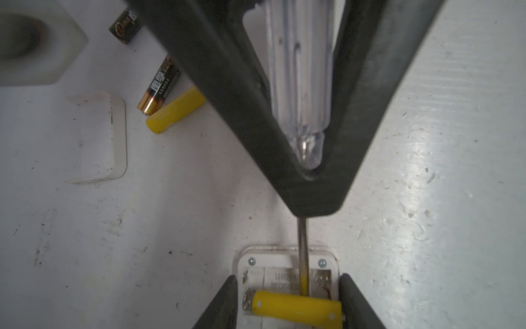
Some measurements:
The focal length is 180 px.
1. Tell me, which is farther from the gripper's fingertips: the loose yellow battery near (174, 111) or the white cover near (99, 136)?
white cover
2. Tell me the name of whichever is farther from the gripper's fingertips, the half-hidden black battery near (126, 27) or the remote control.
half-hidden black battery
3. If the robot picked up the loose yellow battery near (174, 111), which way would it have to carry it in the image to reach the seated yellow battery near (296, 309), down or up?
down
